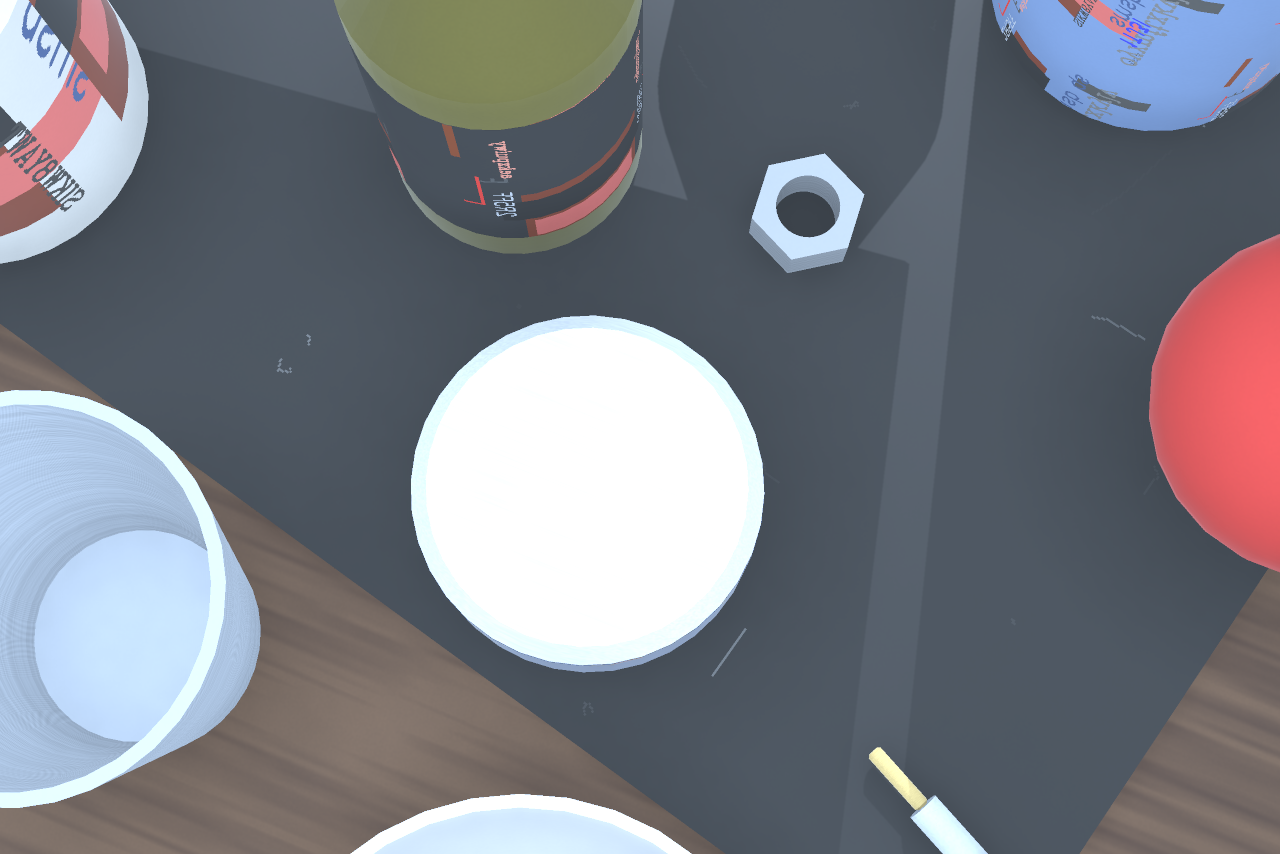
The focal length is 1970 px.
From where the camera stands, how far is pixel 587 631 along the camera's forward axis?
46.3 cm

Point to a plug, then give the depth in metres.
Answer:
(928, 811), 0.481 metres

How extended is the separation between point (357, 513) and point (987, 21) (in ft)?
0.696

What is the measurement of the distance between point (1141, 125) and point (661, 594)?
0.179 meters

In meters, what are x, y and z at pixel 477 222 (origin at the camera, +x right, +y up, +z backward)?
(-0.041, 0.051, -0.491)

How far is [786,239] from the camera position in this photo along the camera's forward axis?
50.3cm

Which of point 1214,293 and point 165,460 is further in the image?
point 1214,293

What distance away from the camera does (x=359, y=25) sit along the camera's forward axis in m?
0.403

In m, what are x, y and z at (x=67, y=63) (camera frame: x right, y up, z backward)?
(-0.131, 0.083, -0.451)

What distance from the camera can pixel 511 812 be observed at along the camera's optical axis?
0.447 metres

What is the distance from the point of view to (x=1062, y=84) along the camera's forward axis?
0.508 m

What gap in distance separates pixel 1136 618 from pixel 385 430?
197 mm

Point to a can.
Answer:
[587, 493]

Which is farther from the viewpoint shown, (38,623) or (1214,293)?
(38,623)

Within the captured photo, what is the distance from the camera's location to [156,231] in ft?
1.697

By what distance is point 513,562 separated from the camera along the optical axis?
0.466m

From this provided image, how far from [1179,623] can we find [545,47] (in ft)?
0.736

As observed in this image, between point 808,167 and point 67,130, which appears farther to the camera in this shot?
point 808,167

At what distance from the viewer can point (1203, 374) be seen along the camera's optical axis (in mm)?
449
